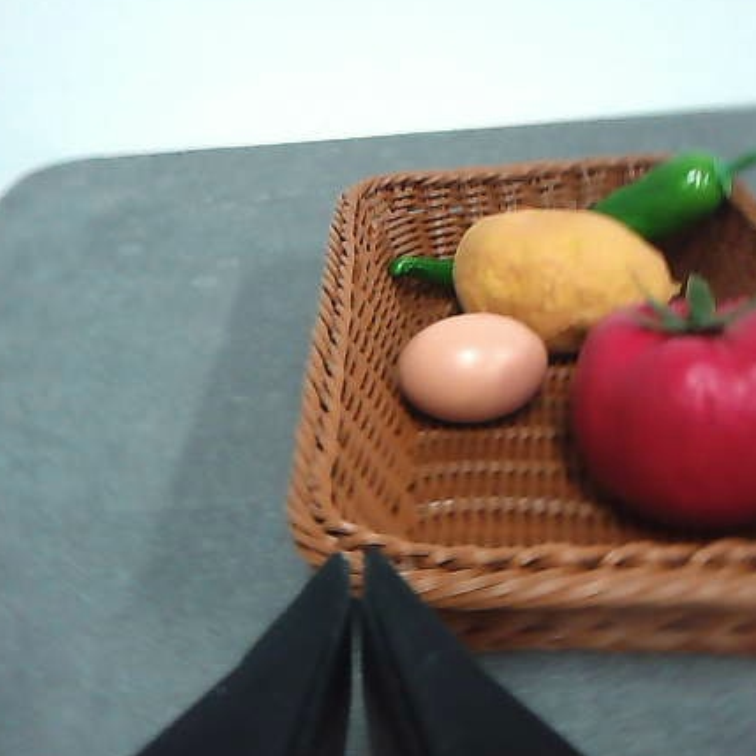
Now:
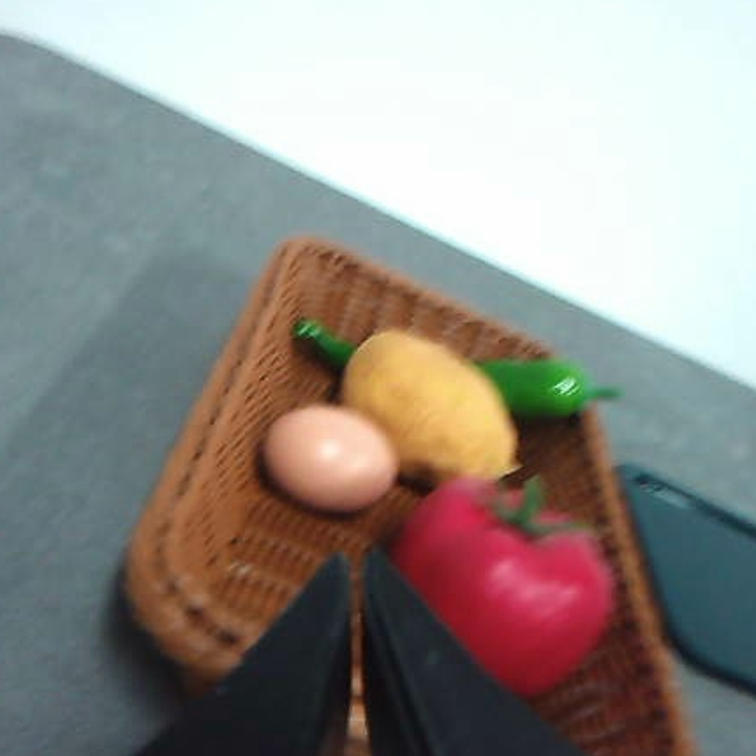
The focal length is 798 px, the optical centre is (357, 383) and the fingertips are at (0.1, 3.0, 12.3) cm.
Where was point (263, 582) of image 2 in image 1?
[457, 509]
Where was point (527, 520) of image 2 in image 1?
[703, 318]
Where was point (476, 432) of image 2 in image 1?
[614, 270]
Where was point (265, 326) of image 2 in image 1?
[350, 274]
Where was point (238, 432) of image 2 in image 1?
[366, 382]
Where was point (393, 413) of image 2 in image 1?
[518, 294]
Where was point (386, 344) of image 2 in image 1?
[481, 233]
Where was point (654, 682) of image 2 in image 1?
out of view
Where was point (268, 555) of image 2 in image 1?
[453, 484]
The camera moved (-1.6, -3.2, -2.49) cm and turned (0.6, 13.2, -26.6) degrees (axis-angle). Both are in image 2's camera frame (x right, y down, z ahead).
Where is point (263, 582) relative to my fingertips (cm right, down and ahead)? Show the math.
In image 1: (457, 509)
Lens distortion: small
Corrected for the turn = (457, 509) rotated by (-0.6, -13.2, 26.6) degrees = (209, 508)
Shift in y = 508 - 582 = -74 px
Pixels from centre = 508 - 383 = 125 px
Depth = (focal length × move down - pixels from centre × move ahead) / shift = (798 × (-3.2) - 125 × (-2.49)) / (-74) = (-2553.6 - (-311.25)) / (-74) = -2242.35 / (-74) = 30.3 cm
Right of the camera = (x - centre x) × depth / focal length = (263 - 357) × 30.3 / 798 = -3.6 cm
Down from the camera = (y - centre y) × depth / focal length = (582 - 383) × 30.3 / 798 = 7.6 cm
From the fingertips = (right, down, depth) - fingertips = (-3.6, 7.6, 30.3) - (0.1, 3.0, 12.3) = (-3.7, 4.6, 18.0) cm
Is that point where the fingertips would close? no
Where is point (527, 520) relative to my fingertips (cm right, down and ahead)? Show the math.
In image 1: (703, 318)
Lens distortion: small
Corrected for the turn = (703, 318) rotated by (-0.6, -13.2, 26.6) degrees = (498, 441)
Shift in y = 441 - 520 = -79 px
Pixels from centre = 441 - 383 = 58 px
Depth = (focal length × move down - pixels from centre × move ahead) / shift = (798 × (-3.2) - 58 × (-2.49)) / (-79) = (-2553.6 - (-144.42)) / (-79) = -2409.18 / (-79) = 30.5 cm
Right of the camera = (x - centre x) × depth / focal length = (527 - 357) × 30.5 / 798 = 6.5 cm
Down from the camera = (y - centre y) × depth / focal length = (520 - 383) × 30.5 / 798 = 5.2 cm
From the fingertips = (right, down, depth) - fingertips = (6.5, 5.2, 30.5) - (0.1, 3.0, 12.3) = (6.4, 2.2, 18.2) cm
Is that point where the fingertips would close? no
